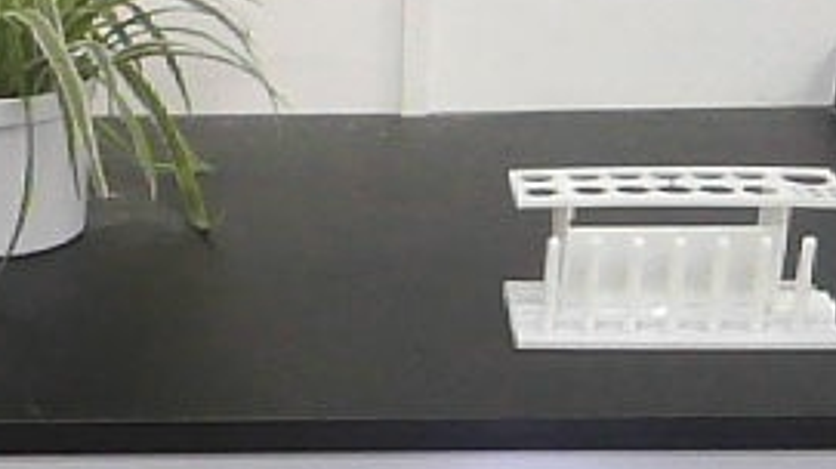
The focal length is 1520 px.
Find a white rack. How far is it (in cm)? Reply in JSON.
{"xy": [621, 282], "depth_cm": 103.3}
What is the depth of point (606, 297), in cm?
103.3
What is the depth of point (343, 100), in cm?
156.5
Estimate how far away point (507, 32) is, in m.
1.531
